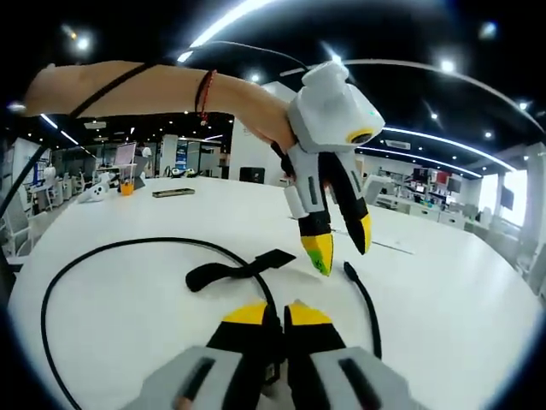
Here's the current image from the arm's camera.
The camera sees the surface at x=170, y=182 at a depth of 104.2 centimetres.
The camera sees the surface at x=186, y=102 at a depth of 15.7 centimetres.
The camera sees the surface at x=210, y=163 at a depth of 535.4 centimetres.
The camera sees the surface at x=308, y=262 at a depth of 21.5 centimetres.
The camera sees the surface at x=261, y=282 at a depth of 15.2 centimetres.
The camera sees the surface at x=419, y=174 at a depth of 336.5 centimetres.
